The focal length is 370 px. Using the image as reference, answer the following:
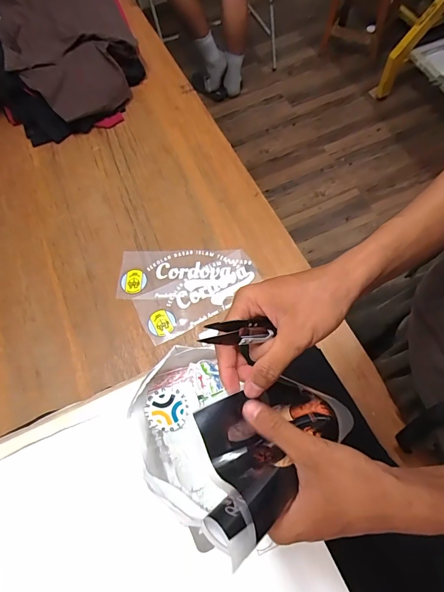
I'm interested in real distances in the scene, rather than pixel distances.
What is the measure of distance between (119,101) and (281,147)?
1.171 metres

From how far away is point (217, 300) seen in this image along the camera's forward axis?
2.357 feet

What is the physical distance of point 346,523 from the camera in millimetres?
246

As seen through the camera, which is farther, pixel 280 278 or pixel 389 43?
pixel 389 43

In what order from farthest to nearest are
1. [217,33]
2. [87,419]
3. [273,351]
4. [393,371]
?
1. [217,33]
2. [393,371]
3. [87,419]
4. [273,351]

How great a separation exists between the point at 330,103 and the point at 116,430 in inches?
84.61

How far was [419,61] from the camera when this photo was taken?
1828 millimetres

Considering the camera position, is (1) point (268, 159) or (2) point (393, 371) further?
(1) point (268, 159)

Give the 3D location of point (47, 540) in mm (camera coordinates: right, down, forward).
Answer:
(-210, 296, 432)

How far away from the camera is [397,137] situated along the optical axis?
1911 millimetres

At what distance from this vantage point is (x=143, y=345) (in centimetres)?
68.6

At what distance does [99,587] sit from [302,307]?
41.6 centimetres

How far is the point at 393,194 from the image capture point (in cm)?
172.9

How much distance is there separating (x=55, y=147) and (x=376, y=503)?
3.228ft

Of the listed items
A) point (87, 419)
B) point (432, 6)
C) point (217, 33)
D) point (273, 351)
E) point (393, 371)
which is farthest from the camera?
point (217, 33)

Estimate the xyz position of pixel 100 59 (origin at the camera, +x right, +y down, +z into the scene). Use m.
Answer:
(-0.287, -0.560, 0.899)

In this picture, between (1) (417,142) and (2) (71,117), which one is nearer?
(2) (71,117)

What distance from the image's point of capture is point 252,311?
307 mm

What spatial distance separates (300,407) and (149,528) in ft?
0.932

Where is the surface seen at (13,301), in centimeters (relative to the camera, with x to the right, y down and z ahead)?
(-42.0, 1.3, 74.3)

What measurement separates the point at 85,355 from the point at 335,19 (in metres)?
2.436

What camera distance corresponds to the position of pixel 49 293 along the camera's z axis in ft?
2.459

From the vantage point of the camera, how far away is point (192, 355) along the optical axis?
47.1 cm
